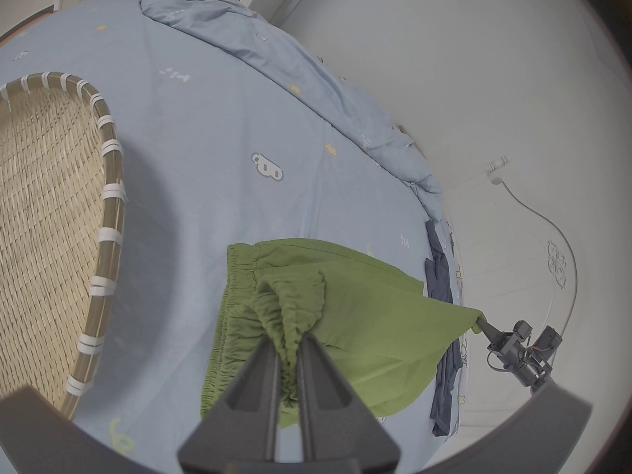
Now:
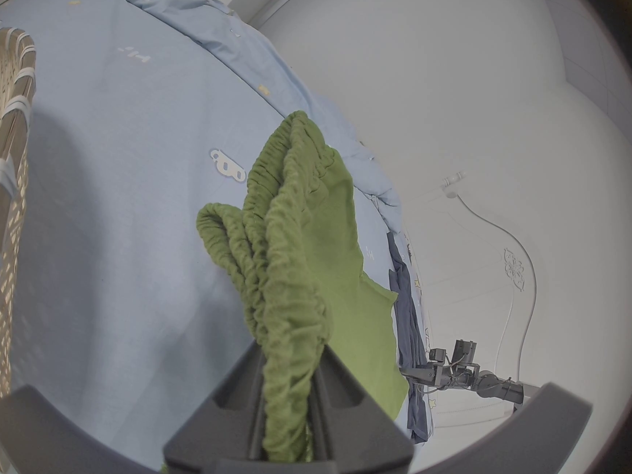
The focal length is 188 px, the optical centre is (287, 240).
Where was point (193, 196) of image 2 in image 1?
[241, 194]
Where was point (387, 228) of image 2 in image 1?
[426, 216]
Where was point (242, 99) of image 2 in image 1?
[275, 102]
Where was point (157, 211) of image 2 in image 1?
[215, 207]
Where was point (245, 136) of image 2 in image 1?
[280, 137]
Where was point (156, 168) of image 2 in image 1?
[211, 174]
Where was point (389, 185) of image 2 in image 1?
[428, 171]
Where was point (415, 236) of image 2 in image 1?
[459, 225]
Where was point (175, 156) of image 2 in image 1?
[225, 163]
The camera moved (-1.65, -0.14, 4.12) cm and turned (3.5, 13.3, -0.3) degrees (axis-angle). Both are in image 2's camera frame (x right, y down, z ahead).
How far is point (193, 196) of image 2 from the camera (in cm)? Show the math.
In image 1: (241, 194)
Lens distortion: too large to triangulate
Estimated depth ≈ 16.0 cm
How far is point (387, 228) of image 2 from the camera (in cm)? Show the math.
In image 1: (426, 216)
Lens distortion: too large to triangulate
Estimated depth ≈ 79.3 cm
